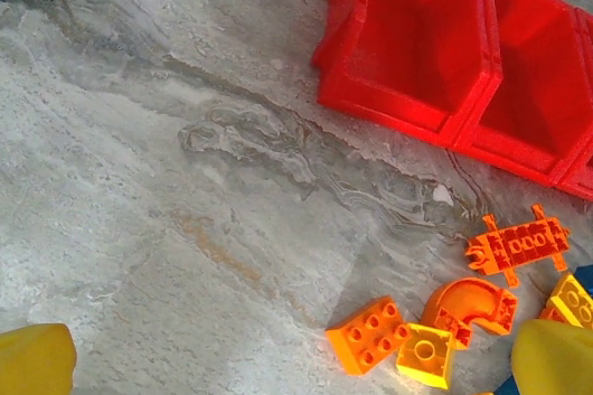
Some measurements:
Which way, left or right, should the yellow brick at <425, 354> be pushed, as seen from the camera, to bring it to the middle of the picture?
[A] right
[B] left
[B]

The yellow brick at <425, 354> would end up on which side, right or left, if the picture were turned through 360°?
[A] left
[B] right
[B]

